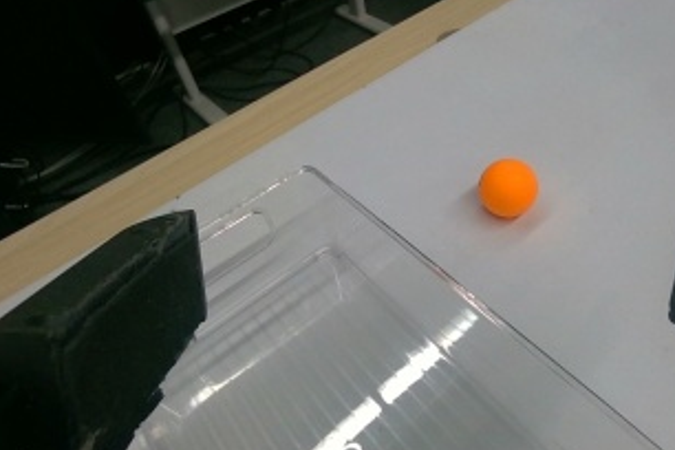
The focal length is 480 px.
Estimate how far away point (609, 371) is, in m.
0.265
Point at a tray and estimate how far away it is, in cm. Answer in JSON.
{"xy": [351, 362], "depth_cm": 28.1}
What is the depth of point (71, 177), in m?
1.532
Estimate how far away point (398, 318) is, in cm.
29.9
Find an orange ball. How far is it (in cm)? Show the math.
Location: (510, 179)
Opposite edges: (479, 188), (537, 188)
Apparent span = 537 - 479 = 58 px
True span ≈ 3.9 cm
Depth = focal length * true span / apparent span = 480 * 3.9 / 58 = 32.3 cm
